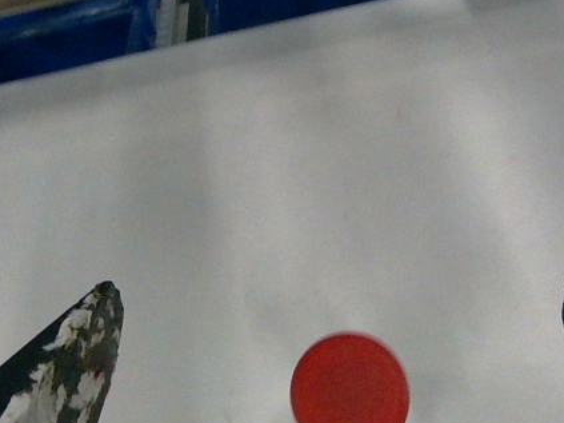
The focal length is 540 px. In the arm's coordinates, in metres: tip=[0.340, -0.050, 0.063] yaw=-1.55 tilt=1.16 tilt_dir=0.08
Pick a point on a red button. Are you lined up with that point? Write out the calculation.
Red button: at (350, 394)
Spot straight below the gripper: (371, 403)
Error right in the picture ≈ -0.007 m
Error up in the picture ≈ 0.003 m
Picture right, in the arm's axes = (cos(yaw), sin(yaw)) = (cos(-1.55), sin(-1.55)) = (0.021, -1.000)
Picture up, in the arm's axes = (-sin(yaw), cos(yaw)) = (1.000, 0.021)
Move = error right × picture right + error up × picture up = -0.007 × (0.021, -1.000) + 0.003 × (1.000, 0.021) = (0.003, 0.007) m
Goal = tip + move = (0.340, -0.050) + (0.003, 0.007) = (0.343, -0.043) m
Length of the move = √(0.003² + 0.007²) = 0.008 m
Lined up (within 0.02 m)? 0.008 < 0.02, so yes
